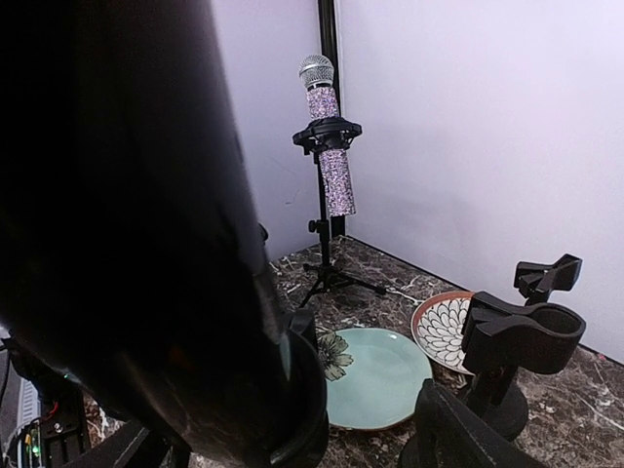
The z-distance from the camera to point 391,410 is 380 mm.
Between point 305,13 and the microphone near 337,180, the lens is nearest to the microphone near 337,180.
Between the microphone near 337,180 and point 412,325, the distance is 256 mm.
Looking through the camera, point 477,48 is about 475 mm away.
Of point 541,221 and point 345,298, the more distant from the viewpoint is point 345,298.
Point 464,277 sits 649 mm from the camera.
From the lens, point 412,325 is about 498 mm away.
